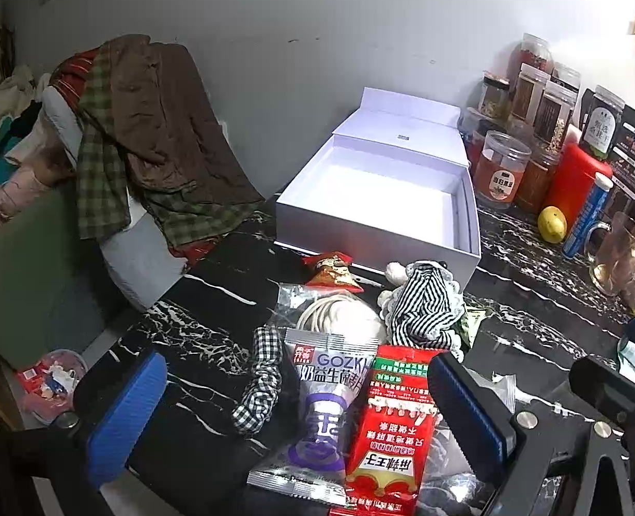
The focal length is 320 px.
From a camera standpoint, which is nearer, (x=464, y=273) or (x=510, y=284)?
(x=464, y=273)

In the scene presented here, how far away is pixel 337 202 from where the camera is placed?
0.435 meters

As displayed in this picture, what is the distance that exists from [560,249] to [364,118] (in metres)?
0.434

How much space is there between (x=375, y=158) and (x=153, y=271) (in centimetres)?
54.5

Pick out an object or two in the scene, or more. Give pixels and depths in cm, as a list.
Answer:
- red packet [388, 433]: 19.3 cm

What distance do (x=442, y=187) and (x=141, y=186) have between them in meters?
0.657

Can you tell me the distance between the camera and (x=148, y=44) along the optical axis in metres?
0.613

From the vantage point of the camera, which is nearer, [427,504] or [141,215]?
[427,504]

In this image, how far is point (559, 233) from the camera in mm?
389

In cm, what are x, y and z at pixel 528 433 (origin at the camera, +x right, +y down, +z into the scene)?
(5.5, 4.4, 5.9)

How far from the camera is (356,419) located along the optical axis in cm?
20.9

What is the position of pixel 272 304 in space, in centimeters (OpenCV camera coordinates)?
(-4.3, 4.5, 30.3)

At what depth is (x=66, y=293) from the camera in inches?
30.81

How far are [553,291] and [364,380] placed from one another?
319 mm

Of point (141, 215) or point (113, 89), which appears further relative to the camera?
point (141, 215)

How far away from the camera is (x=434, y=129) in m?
0.562

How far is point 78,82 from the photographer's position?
1.610ft

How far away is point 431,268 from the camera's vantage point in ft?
0.868
